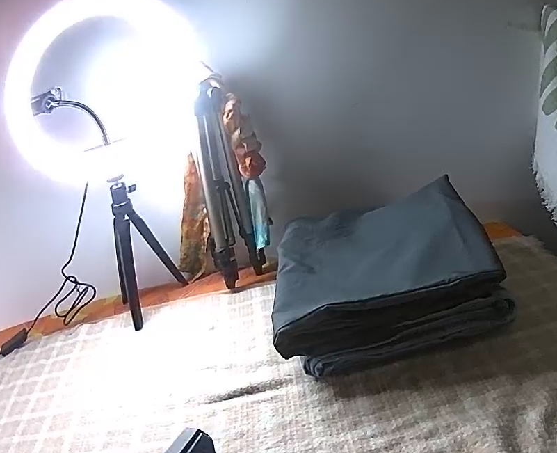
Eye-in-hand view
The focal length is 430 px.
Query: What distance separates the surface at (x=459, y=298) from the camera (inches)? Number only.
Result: 15.8
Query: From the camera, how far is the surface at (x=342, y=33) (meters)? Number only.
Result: 0.595
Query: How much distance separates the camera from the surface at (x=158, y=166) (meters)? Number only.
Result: 0.633
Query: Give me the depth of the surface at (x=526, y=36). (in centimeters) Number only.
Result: 59.7
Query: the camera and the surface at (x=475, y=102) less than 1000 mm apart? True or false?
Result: true
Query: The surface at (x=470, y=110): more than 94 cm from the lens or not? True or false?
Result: false
